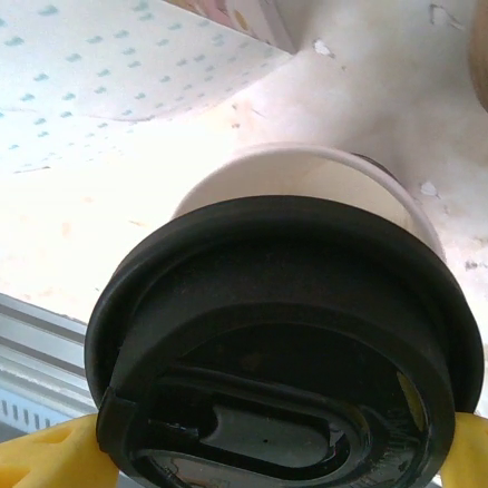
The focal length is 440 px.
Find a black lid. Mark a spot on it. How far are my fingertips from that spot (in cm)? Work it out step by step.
Where the fingertips would meet: at (279, 437), depth ≈ 9.3 cm
Black lid: at (284, 348), depth ≈ 8.0 cm
Ahead = object depth − fingertip depth = 8.0 − 9.3 = -1.3 cm
Right of the fingertips ≈ 0.1 cm
Down from the fingertips ≈ -2.2 cm
Distance = √(ahead² + right² + down²) = √((-1.3)² + 0.1² + (-2.2)²) = 2.6 cm
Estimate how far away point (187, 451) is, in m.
0.09
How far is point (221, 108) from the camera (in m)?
0.23
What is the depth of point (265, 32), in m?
0.17
